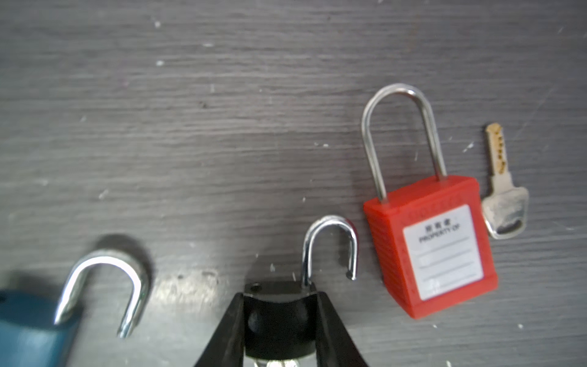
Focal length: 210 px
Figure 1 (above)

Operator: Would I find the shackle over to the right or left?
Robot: right
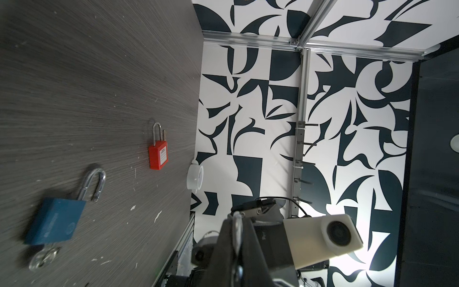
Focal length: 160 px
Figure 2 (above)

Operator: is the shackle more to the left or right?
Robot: left
